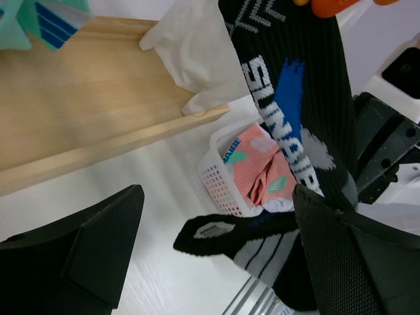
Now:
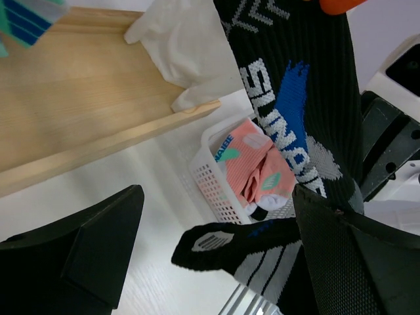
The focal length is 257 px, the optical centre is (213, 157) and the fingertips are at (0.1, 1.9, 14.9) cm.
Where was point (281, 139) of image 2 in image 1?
[279, 129]
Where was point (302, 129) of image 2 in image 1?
[298, 122]
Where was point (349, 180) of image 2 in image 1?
[343, 171]
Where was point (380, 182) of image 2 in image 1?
[375, 177]
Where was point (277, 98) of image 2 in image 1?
[276, 92]
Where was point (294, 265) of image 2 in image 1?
[291, 252]
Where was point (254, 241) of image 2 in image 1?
[255, 230]
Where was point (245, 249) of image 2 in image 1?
[245, 236]
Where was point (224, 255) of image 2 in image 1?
[225, 242]
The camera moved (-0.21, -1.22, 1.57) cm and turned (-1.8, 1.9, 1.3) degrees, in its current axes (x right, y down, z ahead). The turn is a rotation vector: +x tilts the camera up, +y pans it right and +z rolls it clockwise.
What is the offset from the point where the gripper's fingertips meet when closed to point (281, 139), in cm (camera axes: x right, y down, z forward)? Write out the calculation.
Match in image 1: (279, 129)
Lens distortion: small
With the camera's turn undone = (279, 129) rotated by (1.8, -1.9, -1.3) degrees = (269, 120)
Shift in y = 120 - 139 = -19 px
Pixels from centre = 120 - 157 = -37 px
Depth = (focal length * move down - pixels from centre * move ahead) / shift = (257 * (-1.22) - (-37) * 1.57) / (-19) = (-313.54 - (-58.09)) / (-19) = -255.45 / (-19) = 13.4 cm
Right of the camera = (x - centre x) * depth / focal length = (281 - 213) * 13.4 / 257 = 3.5 cm
Down from the camera = (y - centre y) * depth / focal length = (139 - 157) * 13.4 / 257 = -0.9 cm
From the fingertips = (right, down, depth) - fingertips = (3.5, -0.9, 13.4) - (0.1, 1.9, 14.9) = (3.4, -2.8, -1.5) cm
Between the fingers? no
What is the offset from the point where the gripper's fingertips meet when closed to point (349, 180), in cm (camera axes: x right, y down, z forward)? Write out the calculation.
Match in image 1: (343, 171)
Lens distortion: small
With the camera's turn undone = (343, 171) rotated by (1.8, -1.9, -1.3) degrees = (333, 160)
Shift in y = 160 - 180 = -20 px
Pixels from centre = 160 - 157 = 3 px
Depth = (focal length * move down - pixels from centre * move ahead) / shift = (257 * (-1.22) - 3 * 1.57) / (-20) = (-313.54 - 4.71) / (-20) = -318.25 / (-20) = 15.9 cm
Right of the camera = (x - centre x) * depth / focal length = (349 - 213) * 15.9 / 257 = 8.4 cm
Down from the camera = (y - centre y) * depth / focal length = (180 - 157) * 15.9 / 257 = 1.4 cm
From the fingertips = (right, down, depth) - fingertips = (8.4, 1.4, 15.9) - (0.1, 1.9, 14.9) = (8.3, -0.5, 1.0) cm
Between the fingers? no
